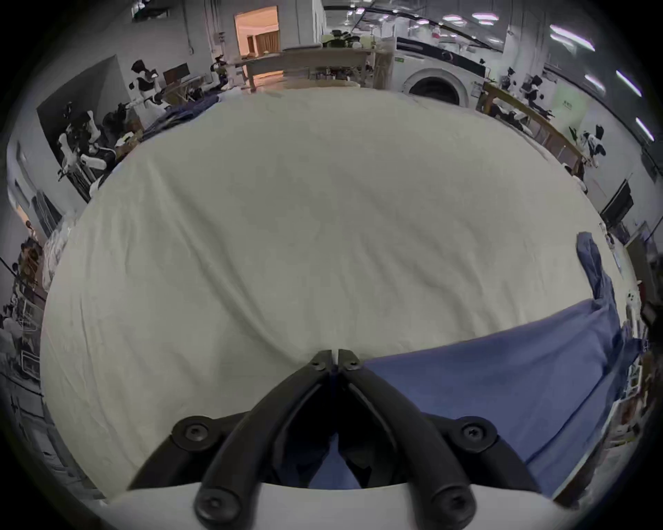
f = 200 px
From the camera, how far is the point at (x=438, y=143)? Give it in cm.
=> ~26.7 centimeters.
i need the depth for the point at (x=250, y=364)
Give it in cm.
=> ~11.3 centimeters.
At what distance from the camera does the point at (x=289, y=225) appear? Give it in cm.
=> ~16.7 centimeters.
Looking at this photo, what's the depth of the point at (x=202, y=117)? Give it in cm.
=> ~38.8 centimeters.
What is the range offset of the point at (x=227, y=138) behind the point at (x=331, y=315)? Give it in cm.
=> ~14.3 centimeters.
Could you work out the distance between the point at (x=289, y=225) and the point at (x=202, y=117)? Give it in cm.
=> ~57.6 centimeters.
How far does the camera sit from the point at (x=387, y=204)? Give it in cm.
=> ~18.1 centimeters.
In the actual world, the point at (x=227, y=138) is how far from the point at (x=331, y=315)? Give it in cm.
=> ~35.3 centimeters.
